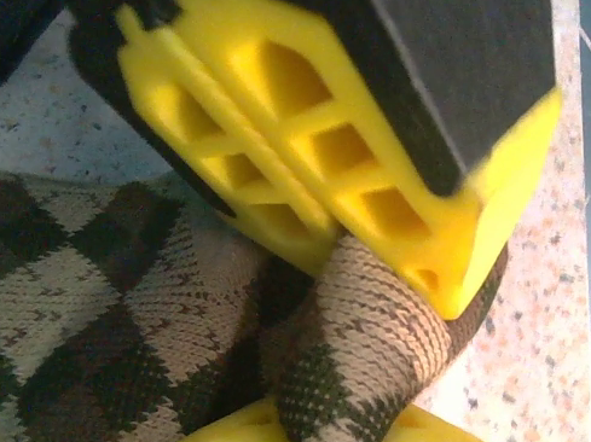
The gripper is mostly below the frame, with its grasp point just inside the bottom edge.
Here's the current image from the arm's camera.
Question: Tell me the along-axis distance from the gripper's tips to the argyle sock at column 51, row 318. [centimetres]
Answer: 1 centimetre.

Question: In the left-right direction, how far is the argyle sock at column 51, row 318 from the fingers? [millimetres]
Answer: Left 58 millimetres.

